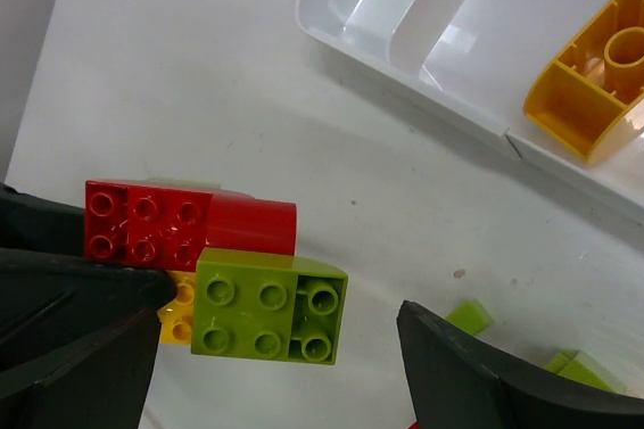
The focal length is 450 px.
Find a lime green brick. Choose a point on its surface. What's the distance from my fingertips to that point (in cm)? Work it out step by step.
Where the fingertips would meet: pixel (277, 314), depth ≈ 14.9 cm
Lime green brick: pixel (264, 306), depth ≈ 13.6 cm
Forward = object depth - fingertip depth = 13.6 - 14.9 = -1.3 cm
Right of the fingertips ≈ -0.3 cm
Down from the fingertips ≈ -0.4 cm
Total distance = √(forward² + right² + down²) = √((-1.3)² + (-0.3)² + (-0.4)²) = 1.4 cm
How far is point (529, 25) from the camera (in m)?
0.20
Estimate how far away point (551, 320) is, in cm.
19.2
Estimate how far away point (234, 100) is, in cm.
31.5
